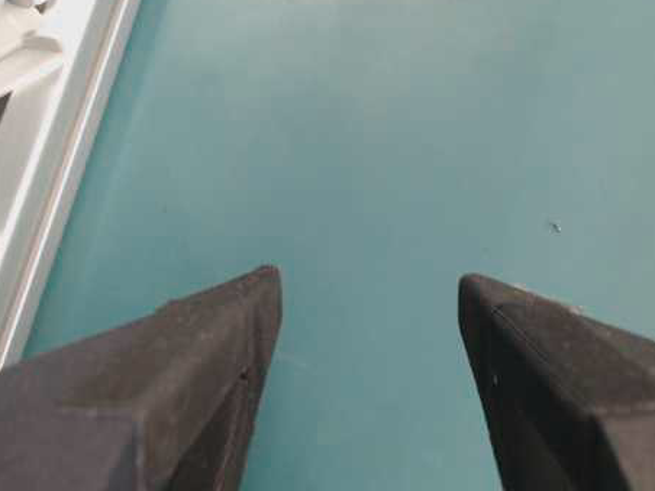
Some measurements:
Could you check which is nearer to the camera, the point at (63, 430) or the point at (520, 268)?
point at (63, 430)
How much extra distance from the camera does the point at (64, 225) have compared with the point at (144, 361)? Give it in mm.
130
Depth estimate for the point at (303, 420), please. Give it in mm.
213
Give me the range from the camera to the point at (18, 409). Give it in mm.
80
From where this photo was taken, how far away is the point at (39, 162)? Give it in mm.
206
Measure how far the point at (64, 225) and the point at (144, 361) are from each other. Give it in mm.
139
